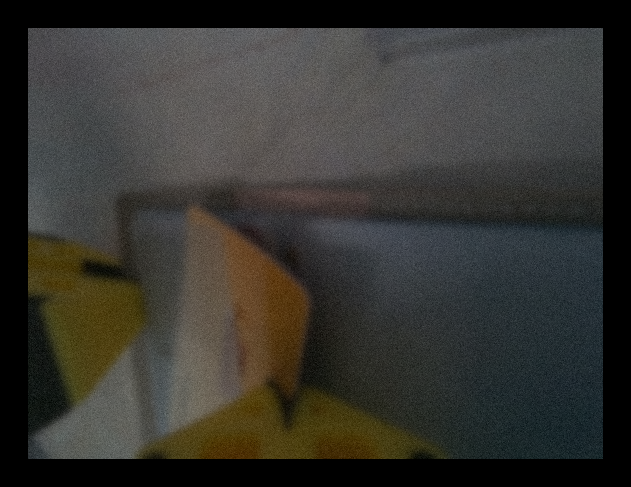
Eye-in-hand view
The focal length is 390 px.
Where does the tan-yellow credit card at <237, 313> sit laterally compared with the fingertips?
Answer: Left by 13 mm.
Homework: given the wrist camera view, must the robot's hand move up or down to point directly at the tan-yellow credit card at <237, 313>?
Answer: Up.
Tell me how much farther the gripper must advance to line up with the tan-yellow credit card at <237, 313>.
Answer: 19 mm.
